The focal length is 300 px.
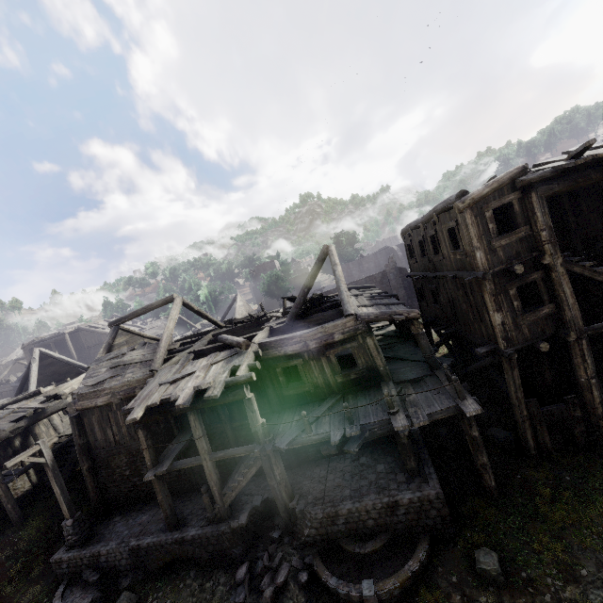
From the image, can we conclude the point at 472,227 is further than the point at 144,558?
No

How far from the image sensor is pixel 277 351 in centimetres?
1278

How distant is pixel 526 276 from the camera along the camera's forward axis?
10.4 metres

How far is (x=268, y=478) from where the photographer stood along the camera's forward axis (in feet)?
35.9

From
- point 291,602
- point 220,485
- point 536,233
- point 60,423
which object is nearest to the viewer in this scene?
point 291,602

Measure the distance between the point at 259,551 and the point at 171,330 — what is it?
10.3 m

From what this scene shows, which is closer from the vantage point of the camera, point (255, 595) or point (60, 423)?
point (255, 595)

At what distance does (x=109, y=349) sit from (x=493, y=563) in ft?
63.1

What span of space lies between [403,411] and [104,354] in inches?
627

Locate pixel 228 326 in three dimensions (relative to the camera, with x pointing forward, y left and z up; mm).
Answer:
(20391, 4938, -1689)

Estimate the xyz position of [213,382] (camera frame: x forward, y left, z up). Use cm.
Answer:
(1071, 313, -290)

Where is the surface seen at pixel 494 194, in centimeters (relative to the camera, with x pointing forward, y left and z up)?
(1041, -666, 369)

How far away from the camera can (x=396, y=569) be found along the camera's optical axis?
889 cm

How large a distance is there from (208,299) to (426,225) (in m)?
43.8

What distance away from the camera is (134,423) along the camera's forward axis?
14.1 meters

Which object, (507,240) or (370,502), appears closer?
(370,502)

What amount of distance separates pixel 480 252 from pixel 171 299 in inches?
608

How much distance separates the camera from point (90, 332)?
1620 inches

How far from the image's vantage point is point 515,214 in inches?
408

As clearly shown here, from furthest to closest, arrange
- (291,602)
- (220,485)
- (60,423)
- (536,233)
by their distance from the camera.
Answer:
1. (60,423)
2. (220,485)
3. (536,233)
4. (291,602)

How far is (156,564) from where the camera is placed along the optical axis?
11539 millimetres

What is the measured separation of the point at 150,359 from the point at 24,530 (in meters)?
11.1

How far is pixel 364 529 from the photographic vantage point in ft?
32.4
